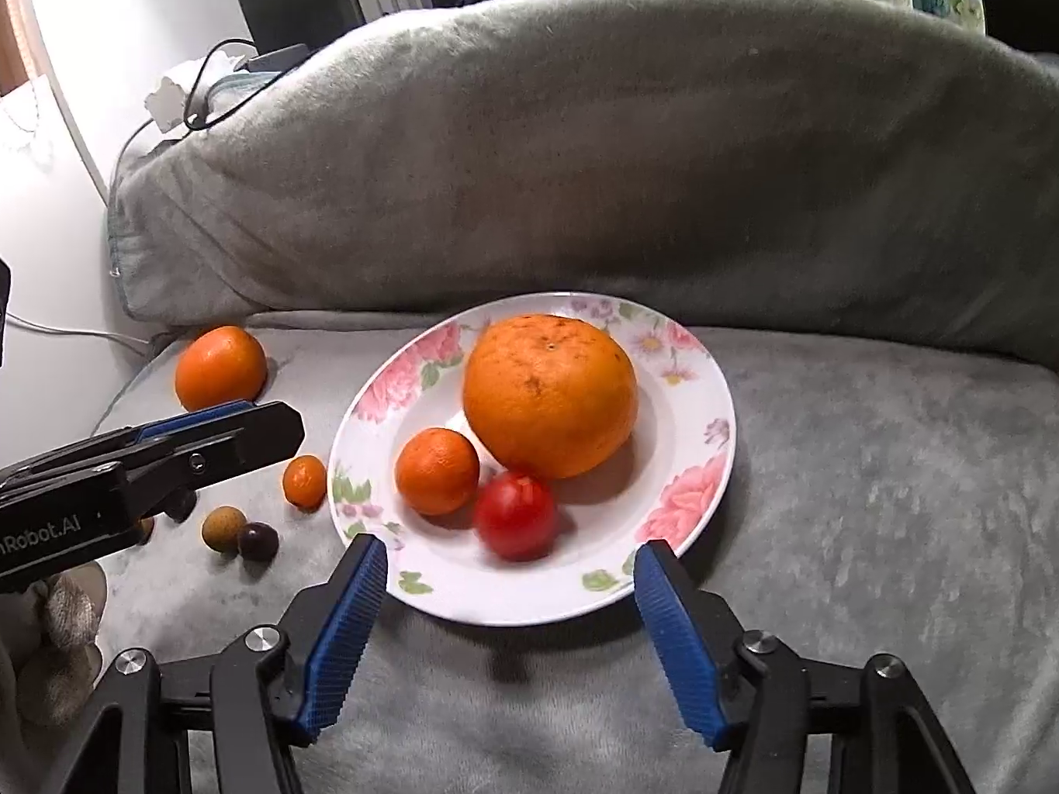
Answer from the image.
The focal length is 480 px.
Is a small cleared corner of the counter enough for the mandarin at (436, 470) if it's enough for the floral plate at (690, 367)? yes
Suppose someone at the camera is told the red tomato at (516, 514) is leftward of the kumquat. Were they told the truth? no
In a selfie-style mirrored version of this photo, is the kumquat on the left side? no
